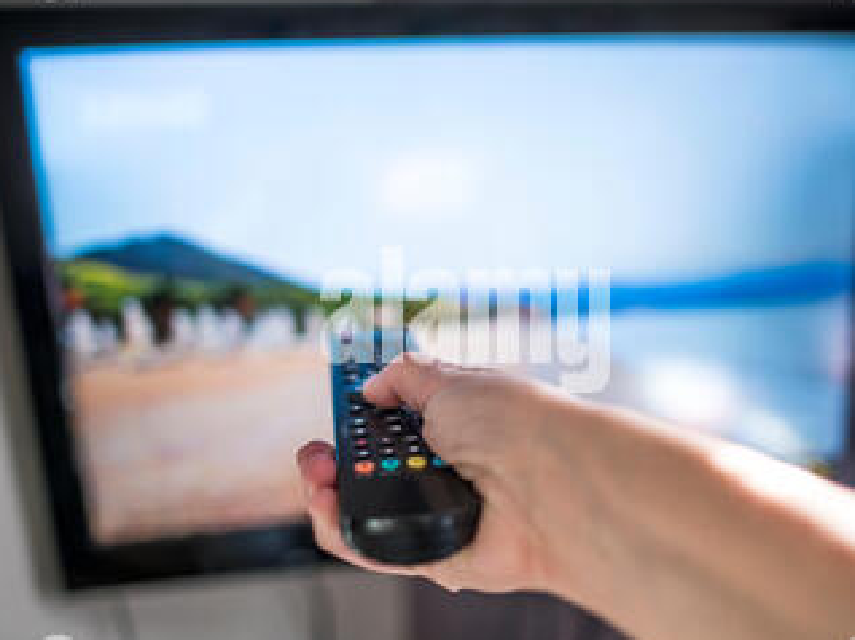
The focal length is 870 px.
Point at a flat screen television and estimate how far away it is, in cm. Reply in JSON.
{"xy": [431, 178], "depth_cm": 59.5}
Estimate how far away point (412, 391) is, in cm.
41.4
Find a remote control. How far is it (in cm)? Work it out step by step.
Position in the image: (393, 471)
Edges: (337, 340), (431, 560)
Span in the image = √((431 − 337)² + (560 − 340)²) = 239 px
Real span ≈ 10.7 cm
Distance from the camera = focal length × real span ÷ span in the image = 870 × 10.7 ÷ 239 = 38.9 cm
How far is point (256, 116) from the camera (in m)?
0.566
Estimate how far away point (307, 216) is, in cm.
58.1
